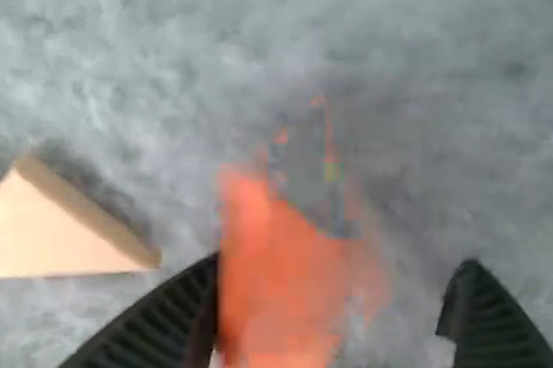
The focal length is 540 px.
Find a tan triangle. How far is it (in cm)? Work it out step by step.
Position in the image: (35, 228)
Endpoints: (36, 158), (42, 275)
Size in the image = √((42 − 36)² + (275 − 158)²) = 117 px
Actual size ≈ 2.5 cm
Depth = focal length × actual size / size in the image = 540 × 2.5 / 117 = 11.5 cm
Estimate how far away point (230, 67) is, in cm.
10.5
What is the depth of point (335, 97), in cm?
10.7
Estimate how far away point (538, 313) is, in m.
0.124
